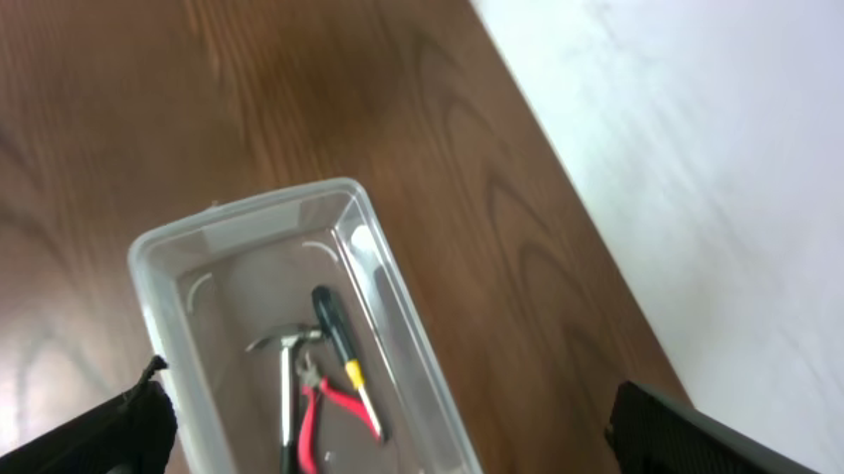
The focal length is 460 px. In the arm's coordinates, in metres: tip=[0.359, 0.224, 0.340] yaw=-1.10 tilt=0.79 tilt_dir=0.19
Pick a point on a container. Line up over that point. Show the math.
Container: pixel (230, 267)
Where the gripper would land: (284, 407)
Offset right in the picture ≈ -0.060 m
Offset up in the picture ≈ 0.126 m
Picture right, in the arm's axes = (cos(yaw), sin(yaw)) = (cos(-1.10), sin(-1.10)) = (0.454, -0.891)
Picture up, in the arm's axes = (-sin(yaw), cos(yaw)) = (0.891, 0.454)
Move = offset right × picture right + offset up × picture up = -0.060 × (0.454, -0.891) + 0.126 × (0.891, 0.454) = (0.085, 0.111) m
Goal = tip + move = (0.359, 0.224) + (0.085, 0.111) = (0.444, 0.335) m
Length of the move = √(0.085² + 0.111²) = 0.140 m
Lined up before the move (within 0.02 m)? 0.140 ≥ 0.02, so no
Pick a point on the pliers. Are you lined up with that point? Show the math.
Pliers: pixel (315, 383)
Where the gripper would land: (284, 407)
Offset right in the picture ≈ 0.026 m
Offset up in the picture ≈ 0.023 m
Picture right, in the arm's axes = (cos(yaw), sin(yaw)) = (cos(-1.10), sin(-1.10)) = (0.454, -0.891)
Picture up, in the arm's axes = (-sin(yaw), cos(yaw)) = (0.891, 0.454)
Move = offset right × picture right + offset up × picture up = 0.026 × (0.454, -0.891) + 0.023 × (0.891, 0.454) = (0.032, -0.013) m
Goal = tip + move = (0.359, 0.224) + (0.032, -0.013) = (0.391, 0.211) m
Length of the move = √(0.032² + (-0.013)²) = 0.035 m
Lined up (within 0.02 m)? 0.035 ≥ 0.02, so no
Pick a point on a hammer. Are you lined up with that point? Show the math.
Hammer: pixel (297, 333)
Where the gripper would land: (284, 407)
Offset right in the picture ≈ 0.006 m
Offset up in the picture ≈ 0.067 m
Picture right, in the arm's axes = (cos(yaw), sin(yaw)) = (cos(-1.10), sin(-1.10)) = (0.454, -0.891)
Picture up, in the arm's axes = (-sin(yaw), cos(yaw)) = (0.891, 0.454)
Move = offset right × picture right + offset up × picture up = 0.006 × (0.454, -0.891) + 0.067 × (0.891, 0.454) = (0.062, 0.025) m
Goal = tip + move = (0.359, 0.224) + (0.062, 0.025) = (0.421, 0.249) m
Length of the move = √(0.062² + 0.025²) = 0.067 m
Lined up (within 0.02 m)? 0.067 ≥ 0.02, so no
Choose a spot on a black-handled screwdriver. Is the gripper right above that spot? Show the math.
Black-handled screwdriver: pixel (328, 305)
Where the gripper would land: (284, 407)
Offset right in the picture ≈ 0.033 m
Offset up in the picture ≈ 0.094 m
Picture right, in the arm's axes = (cos(yaw), sin(yaw)) = (cos(-1.10), sin(-1.10)) = (0.454, -0.891)
Picture up, in the arm's axes = (-sin(yaw), cos(yaw)) = (0.891, 0.454)
Move = offset right × picture right + offset up × picture up = 0.033 × (0.454, -0.891) + 0.094 × (0.891, 0.454) = (0.099, 0.013) m
Goal = tip + move = (0.359, 0.224) + (0.099, 0.013) = (0.458, 0.237) m
Length of the move = √(0.099² + 0.013²) = 0.100 m
Lined up (within 0.02 m)? 0.100 ≥ 0.02, so no
